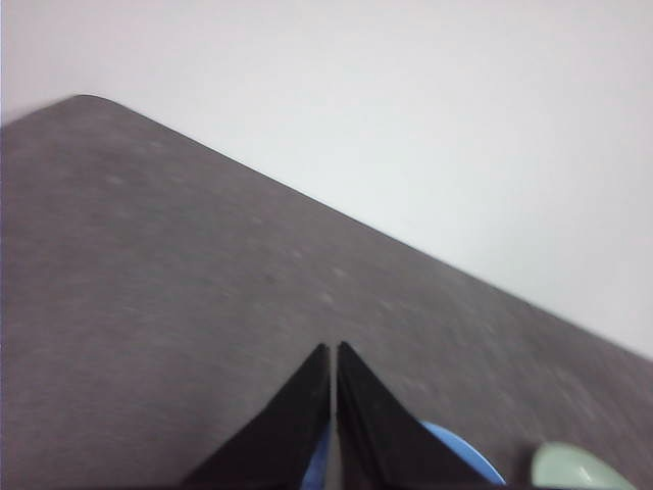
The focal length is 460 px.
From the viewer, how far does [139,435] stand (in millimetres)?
317

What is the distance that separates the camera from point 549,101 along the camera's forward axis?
67.3 cm

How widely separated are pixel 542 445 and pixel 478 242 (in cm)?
34.9

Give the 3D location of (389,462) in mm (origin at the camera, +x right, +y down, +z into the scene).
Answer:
(8, 33, 70)

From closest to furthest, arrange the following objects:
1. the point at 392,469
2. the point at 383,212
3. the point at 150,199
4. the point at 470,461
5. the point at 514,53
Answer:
the point at 392,469
the point at 470,461
the point at 150,199
the point at 514,53
the point at 383,212

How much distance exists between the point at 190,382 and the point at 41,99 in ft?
1.785

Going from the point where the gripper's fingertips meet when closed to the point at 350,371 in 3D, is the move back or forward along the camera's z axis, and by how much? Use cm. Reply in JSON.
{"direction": "back", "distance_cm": 2.0}

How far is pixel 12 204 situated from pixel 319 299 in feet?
1.054

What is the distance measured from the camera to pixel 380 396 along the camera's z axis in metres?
0.091

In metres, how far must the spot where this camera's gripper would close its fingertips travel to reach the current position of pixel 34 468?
0.251

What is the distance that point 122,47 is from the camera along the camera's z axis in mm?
645

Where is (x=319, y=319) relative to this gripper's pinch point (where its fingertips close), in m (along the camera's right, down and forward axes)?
(-0.017, 0.053, 0.399)

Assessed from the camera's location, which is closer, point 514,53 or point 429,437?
point 429,437

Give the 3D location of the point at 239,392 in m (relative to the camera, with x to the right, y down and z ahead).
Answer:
(-0.079, 0.122, 0.387)

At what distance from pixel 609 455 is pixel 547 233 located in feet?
1.140

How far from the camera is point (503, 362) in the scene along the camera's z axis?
25.61 inches

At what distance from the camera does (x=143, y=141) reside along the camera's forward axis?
25.46 inches

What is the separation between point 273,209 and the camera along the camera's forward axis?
26.68 inches

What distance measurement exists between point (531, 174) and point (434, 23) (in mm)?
277

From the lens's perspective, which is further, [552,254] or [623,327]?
[623,327]

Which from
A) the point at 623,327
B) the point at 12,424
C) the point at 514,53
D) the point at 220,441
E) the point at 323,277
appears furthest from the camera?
the point at 623,327

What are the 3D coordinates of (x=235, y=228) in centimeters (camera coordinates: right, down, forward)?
(-12.5, -2.2, 58.4)

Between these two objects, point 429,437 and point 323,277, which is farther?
point 323,277

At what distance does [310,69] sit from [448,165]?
25.5cm

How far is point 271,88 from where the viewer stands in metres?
0.670

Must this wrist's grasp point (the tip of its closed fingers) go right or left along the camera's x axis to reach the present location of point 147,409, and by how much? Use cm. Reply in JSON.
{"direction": "left", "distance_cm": 13.5}

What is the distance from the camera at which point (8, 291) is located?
13.92 inches
